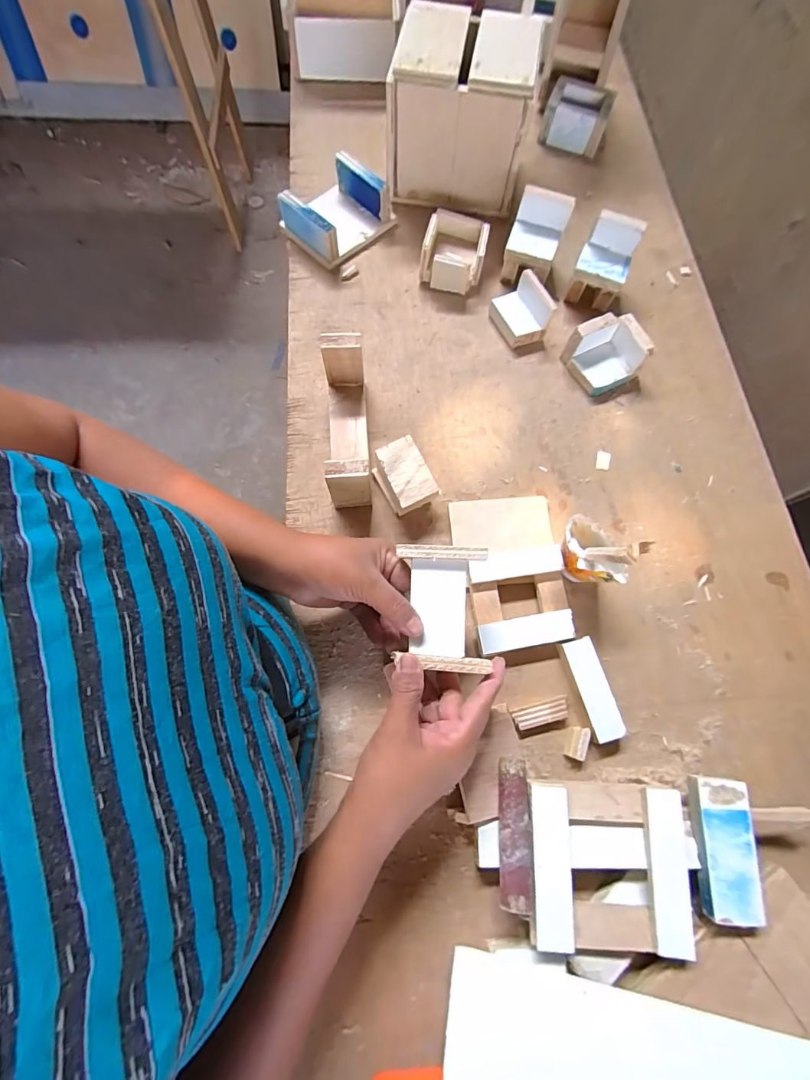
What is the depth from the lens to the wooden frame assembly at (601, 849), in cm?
34.5
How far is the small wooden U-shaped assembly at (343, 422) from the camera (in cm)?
44.4
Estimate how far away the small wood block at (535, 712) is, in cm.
39.2
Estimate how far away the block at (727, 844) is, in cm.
33.3
